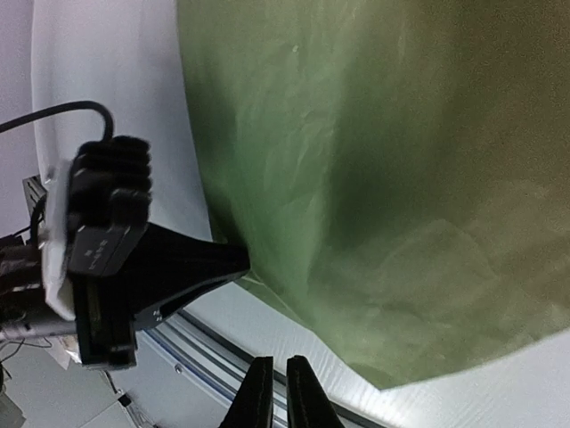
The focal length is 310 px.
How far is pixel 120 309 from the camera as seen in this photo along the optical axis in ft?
0.421

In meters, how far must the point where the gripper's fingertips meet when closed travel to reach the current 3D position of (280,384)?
0.161

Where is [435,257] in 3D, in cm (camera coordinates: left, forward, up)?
(-7.5, 13.3, -2.0)

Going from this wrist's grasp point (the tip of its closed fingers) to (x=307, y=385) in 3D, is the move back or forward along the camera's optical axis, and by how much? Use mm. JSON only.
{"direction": "back", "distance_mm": 20}

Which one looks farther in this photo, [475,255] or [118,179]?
[475,255]

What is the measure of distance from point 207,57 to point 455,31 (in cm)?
13.5

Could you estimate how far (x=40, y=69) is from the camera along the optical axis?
1.127 feet

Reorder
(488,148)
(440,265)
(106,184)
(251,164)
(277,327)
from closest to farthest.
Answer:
(106,184) < (488,148) < (440,265) < (251,164) < (277,327)

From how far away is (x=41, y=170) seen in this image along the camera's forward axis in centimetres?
45.4

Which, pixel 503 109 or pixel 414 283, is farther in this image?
pixel 414 283

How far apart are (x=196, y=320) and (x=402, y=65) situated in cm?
26.1

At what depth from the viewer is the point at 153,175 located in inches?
9.15

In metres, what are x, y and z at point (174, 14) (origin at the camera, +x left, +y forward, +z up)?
(0.070, 0.167, 0.133)

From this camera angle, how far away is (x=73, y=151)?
0.325 meters

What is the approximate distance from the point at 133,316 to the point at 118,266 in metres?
0.050

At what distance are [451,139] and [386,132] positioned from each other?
0.098 ft

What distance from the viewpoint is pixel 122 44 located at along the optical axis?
20.7 centimetres

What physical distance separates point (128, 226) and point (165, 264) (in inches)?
3.15

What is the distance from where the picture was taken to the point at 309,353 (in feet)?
0.660

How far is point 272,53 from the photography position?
0.144 metres

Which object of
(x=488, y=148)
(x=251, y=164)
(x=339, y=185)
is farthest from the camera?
(x=251, y=164)

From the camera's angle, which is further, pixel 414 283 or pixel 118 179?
pixel 414 283

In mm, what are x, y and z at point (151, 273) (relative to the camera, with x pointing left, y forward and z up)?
(65, 147, -30)

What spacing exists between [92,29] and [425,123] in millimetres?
308

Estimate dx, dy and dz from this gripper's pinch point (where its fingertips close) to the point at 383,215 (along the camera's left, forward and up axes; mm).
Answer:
(-49, 50, 51)

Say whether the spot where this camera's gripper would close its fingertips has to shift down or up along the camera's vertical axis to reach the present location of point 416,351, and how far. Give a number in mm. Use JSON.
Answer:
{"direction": "down", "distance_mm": 29}

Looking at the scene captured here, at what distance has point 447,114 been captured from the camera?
111 mm
